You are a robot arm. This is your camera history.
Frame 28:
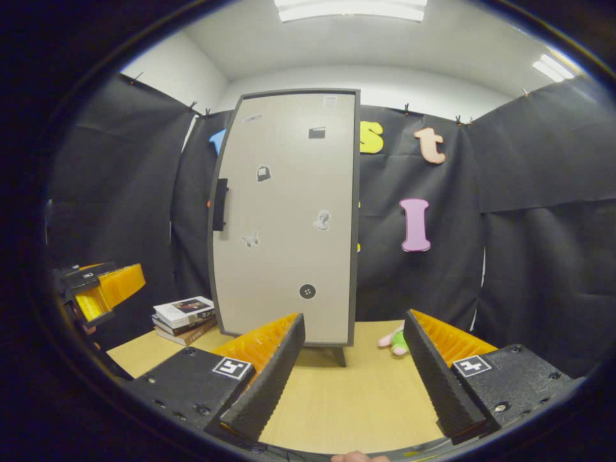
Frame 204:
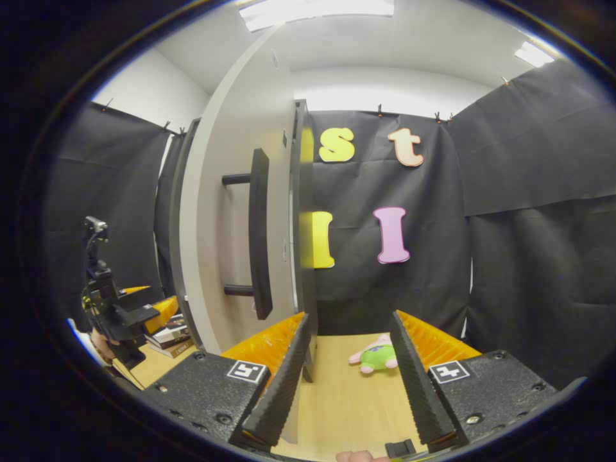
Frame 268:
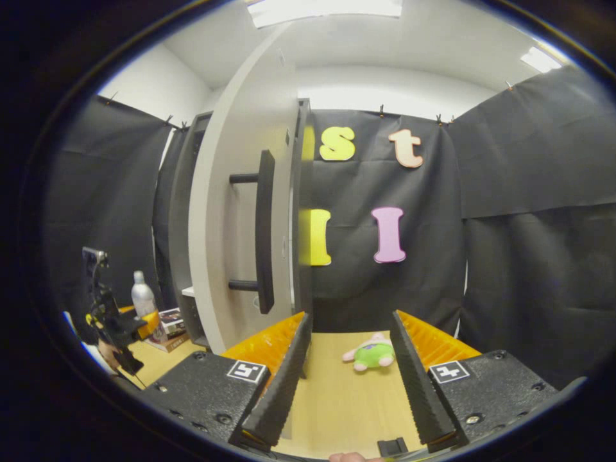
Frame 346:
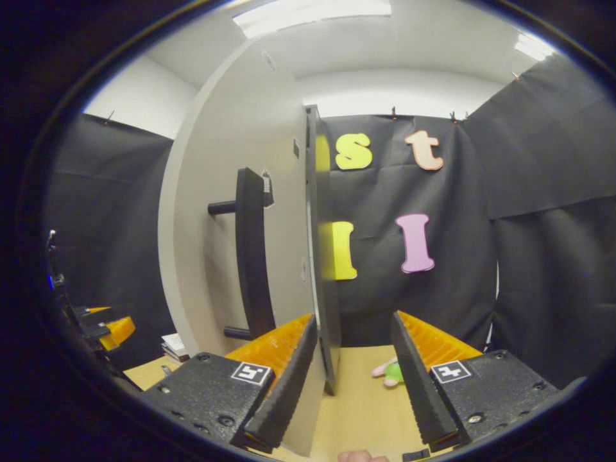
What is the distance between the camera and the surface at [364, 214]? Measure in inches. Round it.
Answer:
about 38 inches
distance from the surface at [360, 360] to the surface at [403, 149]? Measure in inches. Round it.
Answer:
about 48 inches
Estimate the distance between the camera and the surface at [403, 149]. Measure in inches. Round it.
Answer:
about 37 inches
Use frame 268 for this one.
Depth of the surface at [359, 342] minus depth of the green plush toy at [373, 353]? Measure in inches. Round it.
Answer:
about 9 inches
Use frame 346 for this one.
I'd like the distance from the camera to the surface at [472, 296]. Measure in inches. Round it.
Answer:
about 29 inches
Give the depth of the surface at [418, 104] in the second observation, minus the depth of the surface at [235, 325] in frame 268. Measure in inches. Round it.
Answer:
32 inches
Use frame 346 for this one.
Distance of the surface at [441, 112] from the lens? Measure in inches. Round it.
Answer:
about 35 inches
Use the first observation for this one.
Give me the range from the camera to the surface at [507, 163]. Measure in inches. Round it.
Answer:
about 24 inches
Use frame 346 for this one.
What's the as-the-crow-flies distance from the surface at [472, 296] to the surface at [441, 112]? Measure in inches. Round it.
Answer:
about 50 inches
